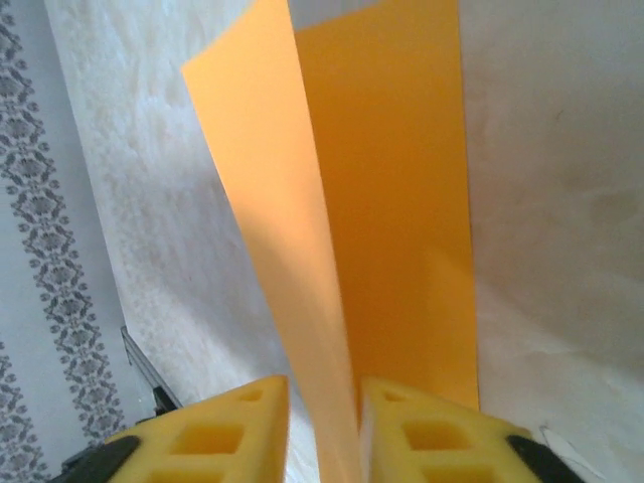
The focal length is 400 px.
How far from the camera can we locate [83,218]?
2.187 feet

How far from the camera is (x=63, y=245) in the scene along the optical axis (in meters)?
0.655

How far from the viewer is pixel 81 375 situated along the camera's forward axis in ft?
2.298

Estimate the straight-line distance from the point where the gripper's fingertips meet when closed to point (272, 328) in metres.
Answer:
0.141

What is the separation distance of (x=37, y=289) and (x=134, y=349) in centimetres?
18.3

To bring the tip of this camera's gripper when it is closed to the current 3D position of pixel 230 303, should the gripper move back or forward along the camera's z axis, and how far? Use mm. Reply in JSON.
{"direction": "forward", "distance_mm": 177}

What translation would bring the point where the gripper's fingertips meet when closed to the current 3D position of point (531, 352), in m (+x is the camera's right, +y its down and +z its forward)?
(0.057, -0.006, 0.014)

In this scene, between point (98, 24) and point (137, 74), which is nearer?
point (137, 74)

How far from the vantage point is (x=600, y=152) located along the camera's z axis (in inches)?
3.30

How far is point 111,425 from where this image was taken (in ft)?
2.451

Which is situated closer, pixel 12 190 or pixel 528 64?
pixel 528 64

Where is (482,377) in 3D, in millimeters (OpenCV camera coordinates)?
(50, 41, 123)

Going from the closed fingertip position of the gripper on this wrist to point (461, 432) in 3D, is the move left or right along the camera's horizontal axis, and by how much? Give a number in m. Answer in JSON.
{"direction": "right", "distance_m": 0.024}

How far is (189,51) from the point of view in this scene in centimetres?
22.4

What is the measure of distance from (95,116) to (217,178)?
1.076ft

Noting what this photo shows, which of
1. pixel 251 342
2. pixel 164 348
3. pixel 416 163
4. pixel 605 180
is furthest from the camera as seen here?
pixel 164 348

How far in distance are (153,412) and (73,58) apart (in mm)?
541

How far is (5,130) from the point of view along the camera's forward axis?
59.2 cm

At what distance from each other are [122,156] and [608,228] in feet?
1.410

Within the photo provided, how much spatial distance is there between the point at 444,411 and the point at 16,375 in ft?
2.596

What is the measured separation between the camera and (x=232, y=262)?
9.83 inches

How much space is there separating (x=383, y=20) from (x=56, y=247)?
0.714m

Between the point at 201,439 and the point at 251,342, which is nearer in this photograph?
the point at 201,439

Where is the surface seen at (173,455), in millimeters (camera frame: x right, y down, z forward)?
(-22, 32, 59)

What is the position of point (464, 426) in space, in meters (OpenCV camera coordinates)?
(0.025, 0.031, 0.069)

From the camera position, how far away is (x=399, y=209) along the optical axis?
0.109 metres

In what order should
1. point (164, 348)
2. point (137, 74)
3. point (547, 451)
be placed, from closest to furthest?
point (547, 451), point (137, 74), point (164, 348)
